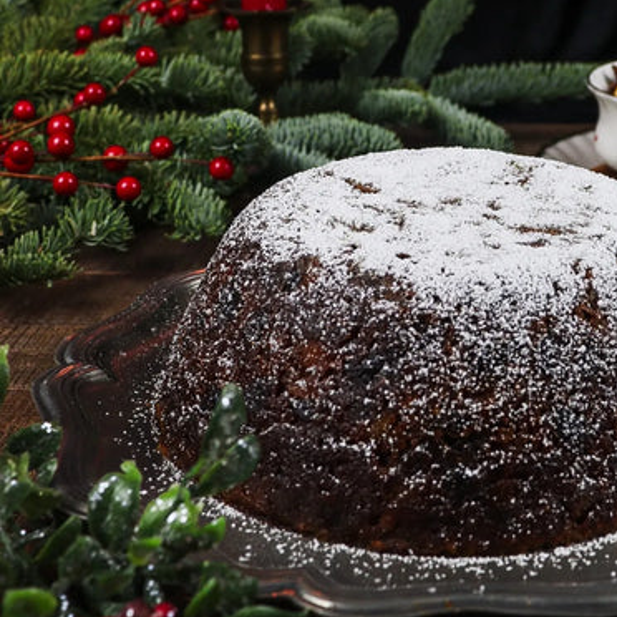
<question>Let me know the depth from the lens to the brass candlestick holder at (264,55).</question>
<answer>87.4 cm</answer>
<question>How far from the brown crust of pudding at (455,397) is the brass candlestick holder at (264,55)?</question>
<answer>31.5 cm</answer>
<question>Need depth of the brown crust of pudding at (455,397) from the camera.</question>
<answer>60.9 cm</answer>
